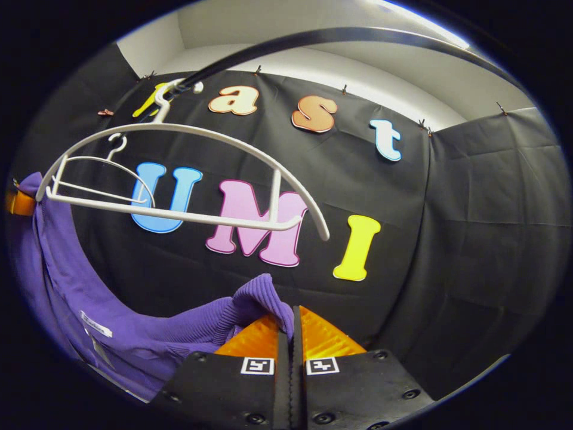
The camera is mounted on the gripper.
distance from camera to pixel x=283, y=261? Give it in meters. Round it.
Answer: Pixel x=283, y=261 sits about 0.65 meters away.
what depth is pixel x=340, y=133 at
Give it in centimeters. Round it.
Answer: Depth: 76 centimeters.
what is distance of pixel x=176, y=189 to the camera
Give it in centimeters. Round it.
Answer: About 63 centimeters.
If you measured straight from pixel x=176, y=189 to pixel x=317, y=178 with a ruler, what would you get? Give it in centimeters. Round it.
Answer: It's about 54 centimeters.
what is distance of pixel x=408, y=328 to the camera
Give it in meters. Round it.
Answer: Estimated at 0.60 meters.
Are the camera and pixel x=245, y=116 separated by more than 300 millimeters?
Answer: Yes.
